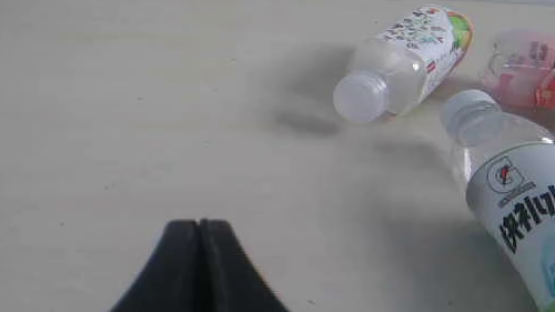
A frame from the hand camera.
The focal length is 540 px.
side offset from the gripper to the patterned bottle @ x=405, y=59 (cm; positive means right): 16.7
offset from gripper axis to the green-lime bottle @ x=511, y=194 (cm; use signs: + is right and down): [18.4, 8.8]
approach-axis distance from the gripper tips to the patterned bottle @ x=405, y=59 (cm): 33.3
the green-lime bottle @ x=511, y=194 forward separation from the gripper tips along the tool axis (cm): 18.9
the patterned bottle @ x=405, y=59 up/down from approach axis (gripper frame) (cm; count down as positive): 4.3
